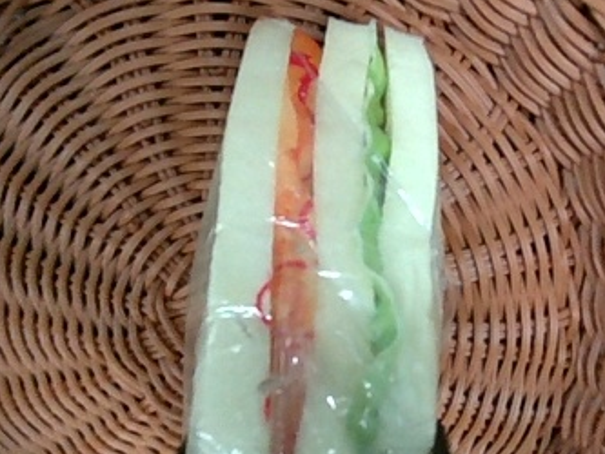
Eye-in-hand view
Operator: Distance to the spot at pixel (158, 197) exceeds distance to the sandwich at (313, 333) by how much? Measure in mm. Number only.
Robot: 97
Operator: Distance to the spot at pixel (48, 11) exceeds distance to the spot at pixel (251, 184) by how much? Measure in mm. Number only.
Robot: 73
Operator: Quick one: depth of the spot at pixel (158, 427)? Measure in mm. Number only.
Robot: 243
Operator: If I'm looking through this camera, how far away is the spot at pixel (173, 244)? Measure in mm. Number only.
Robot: 230
